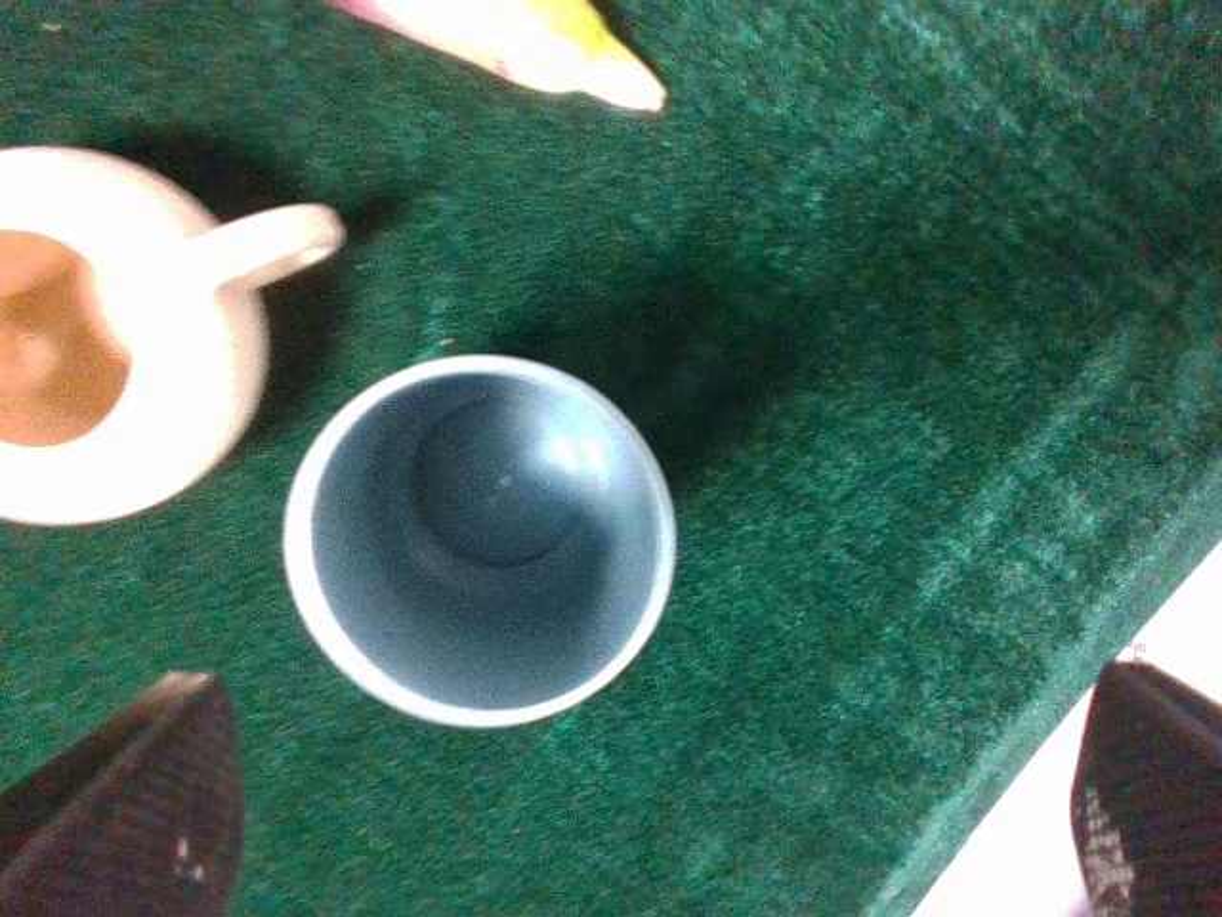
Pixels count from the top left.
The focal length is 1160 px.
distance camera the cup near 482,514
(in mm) around 320 mm
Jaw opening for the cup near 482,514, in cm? around 7.3 cm
